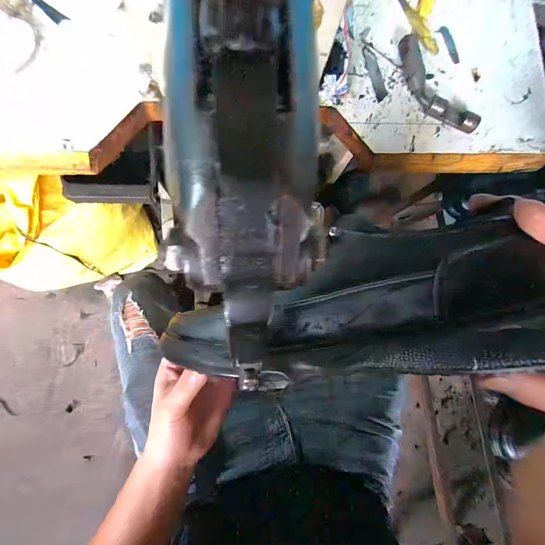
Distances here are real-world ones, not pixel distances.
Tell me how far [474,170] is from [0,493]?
1.59 m

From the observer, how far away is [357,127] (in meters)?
0.38

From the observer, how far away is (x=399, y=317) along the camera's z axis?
0.529 ft

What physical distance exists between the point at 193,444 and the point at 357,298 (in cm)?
23.2

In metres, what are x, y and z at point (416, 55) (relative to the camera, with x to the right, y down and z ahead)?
(0.203, -0.307, 0.380)

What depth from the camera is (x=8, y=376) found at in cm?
101.6

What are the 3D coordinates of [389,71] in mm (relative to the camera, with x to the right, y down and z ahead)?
(173, -296, 396)

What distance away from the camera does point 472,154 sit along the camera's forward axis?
0.40m

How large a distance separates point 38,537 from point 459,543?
1339 mm

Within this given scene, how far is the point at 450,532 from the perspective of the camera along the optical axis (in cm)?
29.7

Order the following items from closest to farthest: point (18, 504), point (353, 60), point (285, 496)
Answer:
point (285, 496), point (353, 60), point (18, 504)

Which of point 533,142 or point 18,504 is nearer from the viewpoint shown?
point 533,142

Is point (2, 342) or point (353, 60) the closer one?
point (353, 60)

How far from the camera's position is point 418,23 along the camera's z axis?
1.311 feet

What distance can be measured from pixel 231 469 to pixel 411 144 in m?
0.51

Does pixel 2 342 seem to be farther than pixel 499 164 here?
Yes

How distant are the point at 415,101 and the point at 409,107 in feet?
0.04

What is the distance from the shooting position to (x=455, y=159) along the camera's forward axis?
15.86 inches

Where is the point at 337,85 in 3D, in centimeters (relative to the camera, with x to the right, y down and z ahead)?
(8.7, -25.2, 36.2)

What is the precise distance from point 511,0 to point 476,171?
0.28 metres

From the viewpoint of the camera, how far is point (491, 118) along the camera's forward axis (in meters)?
0.41

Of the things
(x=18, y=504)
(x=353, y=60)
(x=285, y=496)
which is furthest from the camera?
(x=18, y=504)

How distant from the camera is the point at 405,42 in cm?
38.4
